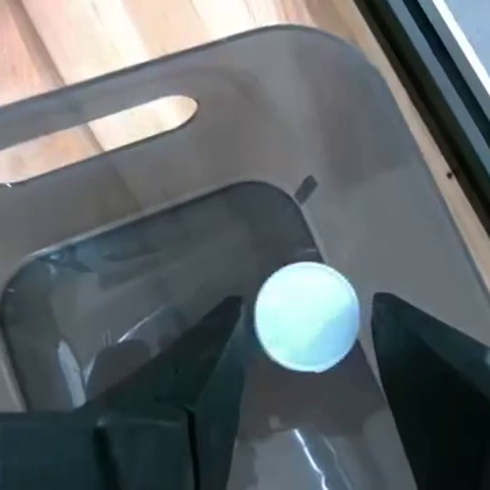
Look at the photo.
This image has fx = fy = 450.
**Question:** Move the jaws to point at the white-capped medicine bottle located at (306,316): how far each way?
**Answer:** Slide 0.3 cm left and 0.2 cm up.

